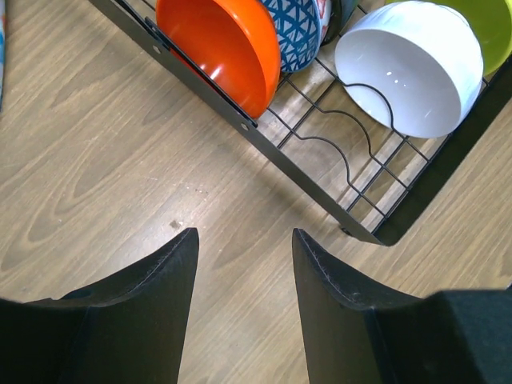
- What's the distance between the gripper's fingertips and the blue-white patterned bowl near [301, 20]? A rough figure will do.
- approximately 23 centimetres
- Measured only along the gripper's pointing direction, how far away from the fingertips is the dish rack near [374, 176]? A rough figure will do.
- approximately 14 centimetres
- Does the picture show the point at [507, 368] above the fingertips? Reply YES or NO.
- NO
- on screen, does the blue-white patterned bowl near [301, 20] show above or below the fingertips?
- above
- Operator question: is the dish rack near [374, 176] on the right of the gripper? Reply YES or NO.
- YES
